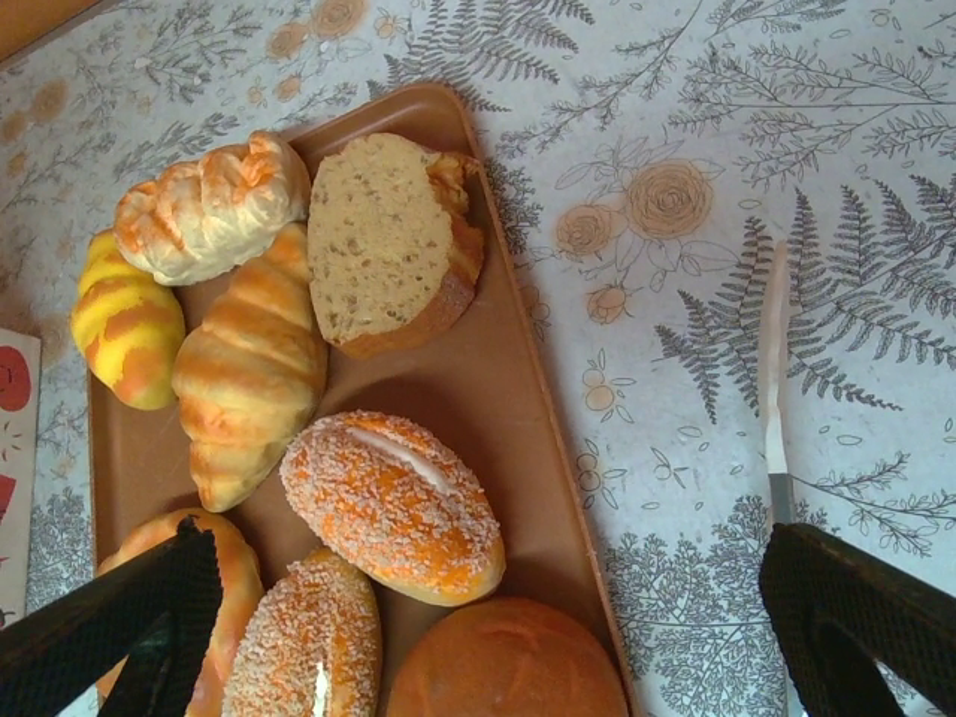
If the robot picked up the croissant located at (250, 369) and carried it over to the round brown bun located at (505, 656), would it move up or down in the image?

Down

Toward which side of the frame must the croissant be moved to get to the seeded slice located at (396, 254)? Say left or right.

Right

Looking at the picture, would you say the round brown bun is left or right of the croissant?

Right

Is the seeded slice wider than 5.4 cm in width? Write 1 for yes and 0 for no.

1

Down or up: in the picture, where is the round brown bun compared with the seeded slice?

Down

